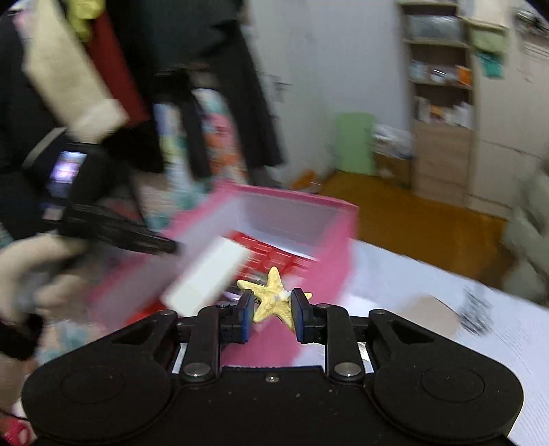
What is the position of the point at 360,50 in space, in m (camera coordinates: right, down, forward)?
(0.733, -1.558, 1.590)

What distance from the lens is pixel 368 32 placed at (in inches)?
56.31

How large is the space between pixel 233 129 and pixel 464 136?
1508 mm

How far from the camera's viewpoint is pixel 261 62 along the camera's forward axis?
4.474ft

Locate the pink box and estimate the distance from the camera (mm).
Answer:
(329, 240), 262 mm

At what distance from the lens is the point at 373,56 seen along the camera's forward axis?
1.56 meters

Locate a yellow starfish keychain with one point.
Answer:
(275, 298)

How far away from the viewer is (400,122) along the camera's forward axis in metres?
1.80

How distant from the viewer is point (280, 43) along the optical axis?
1434mm

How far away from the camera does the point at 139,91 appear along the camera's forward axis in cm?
55.9

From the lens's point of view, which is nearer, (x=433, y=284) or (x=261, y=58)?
(x=433, y=284)

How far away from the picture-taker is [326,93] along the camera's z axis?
80.08 inches

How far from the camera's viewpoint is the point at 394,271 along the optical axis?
13.27 inches

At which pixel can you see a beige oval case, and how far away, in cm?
(434, 314), 23.8 cm

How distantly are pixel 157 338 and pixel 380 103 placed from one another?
7.564 ft

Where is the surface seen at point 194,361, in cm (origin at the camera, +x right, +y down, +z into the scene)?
(-2.0, 3.2, 6.0)

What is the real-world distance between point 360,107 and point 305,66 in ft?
1.96

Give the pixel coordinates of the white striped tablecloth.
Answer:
(508, 343)

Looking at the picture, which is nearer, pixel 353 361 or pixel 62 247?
pixel 353 361

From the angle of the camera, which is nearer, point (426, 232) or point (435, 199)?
point (426, 232)

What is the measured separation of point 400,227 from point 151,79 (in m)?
1.57
